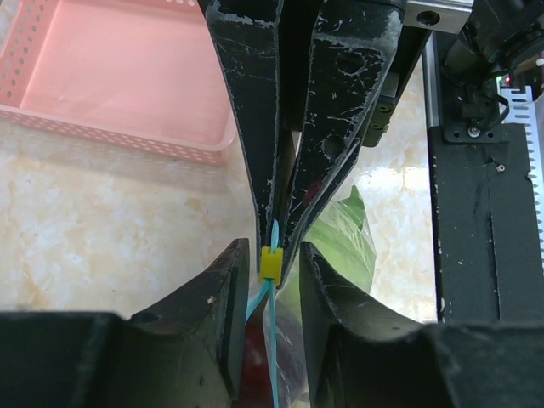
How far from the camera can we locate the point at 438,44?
462mm

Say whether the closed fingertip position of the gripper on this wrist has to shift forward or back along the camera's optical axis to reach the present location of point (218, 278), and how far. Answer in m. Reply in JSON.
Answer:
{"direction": "back", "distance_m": 0.048}

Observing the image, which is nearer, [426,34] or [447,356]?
[447,356]

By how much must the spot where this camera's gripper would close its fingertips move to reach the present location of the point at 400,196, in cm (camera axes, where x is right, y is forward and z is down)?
(15.2, 28.2, -2.8)

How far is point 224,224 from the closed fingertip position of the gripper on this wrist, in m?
0.28

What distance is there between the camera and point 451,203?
427mm

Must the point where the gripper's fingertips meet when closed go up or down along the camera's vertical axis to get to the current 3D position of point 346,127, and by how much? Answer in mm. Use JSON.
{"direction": "up", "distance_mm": 44}

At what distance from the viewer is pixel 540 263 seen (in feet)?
1.34

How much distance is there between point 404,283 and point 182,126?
318 mm

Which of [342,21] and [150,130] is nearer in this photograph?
[342,21]

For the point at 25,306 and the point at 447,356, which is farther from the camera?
the point at 25,306

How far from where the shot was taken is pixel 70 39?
465mm

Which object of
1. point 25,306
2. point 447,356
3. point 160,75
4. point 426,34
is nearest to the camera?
point 447,356

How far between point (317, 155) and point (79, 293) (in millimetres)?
382

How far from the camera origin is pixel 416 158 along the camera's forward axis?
1.445ft

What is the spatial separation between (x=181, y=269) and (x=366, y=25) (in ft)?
1.20

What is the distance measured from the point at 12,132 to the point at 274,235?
447mm

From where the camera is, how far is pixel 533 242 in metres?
0.41

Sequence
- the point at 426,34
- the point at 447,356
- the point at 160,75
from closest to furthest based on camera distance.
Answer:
the point at 447,356
the point at 426,34
the point at 160,75

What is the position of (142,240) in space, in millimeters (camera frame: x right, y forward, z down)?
(-149, 420, 42)

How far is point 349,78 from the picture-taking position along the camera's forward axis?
10.3 cm

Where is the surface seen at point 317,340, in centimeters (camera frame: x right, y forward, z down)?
(1.1, 8.6, 3.2)

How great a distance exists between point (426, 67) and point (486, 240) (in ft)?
0.74

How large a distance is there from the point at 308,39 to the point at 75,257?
40.0 cm

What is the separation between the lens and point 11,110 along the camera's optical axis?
36.1 cm

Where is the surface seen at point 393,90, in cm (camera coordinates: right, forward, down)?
(4.7, 14.2, -4.4)

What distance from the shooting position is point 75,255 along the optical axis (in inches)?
16.38
